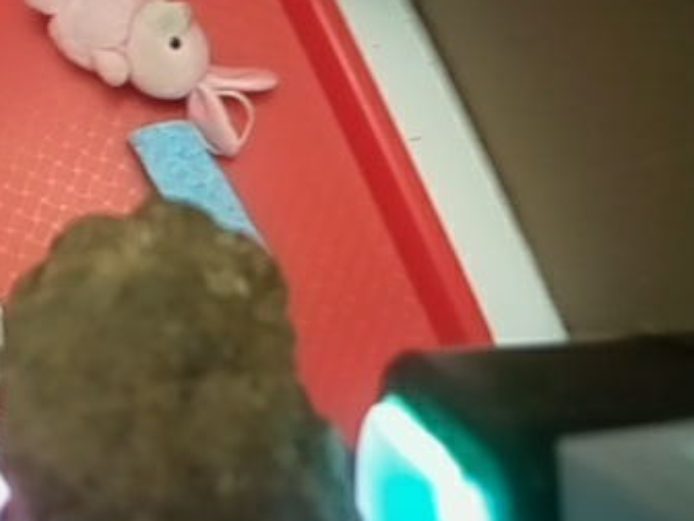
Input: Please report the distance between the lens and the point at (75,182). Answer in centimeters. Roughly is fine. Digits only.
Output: 26
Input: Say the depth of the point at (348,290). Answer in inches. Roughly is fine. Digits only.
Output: 12
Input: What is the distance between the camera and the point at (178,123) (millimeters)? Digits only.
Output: 252
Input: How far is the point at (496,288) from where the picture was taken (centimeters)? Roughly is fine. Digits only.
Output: 32
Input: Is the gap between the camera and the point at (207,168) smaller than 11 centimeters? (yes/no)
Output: No.
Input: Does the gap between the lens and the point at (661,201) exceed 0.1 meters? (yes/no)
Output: Yes.
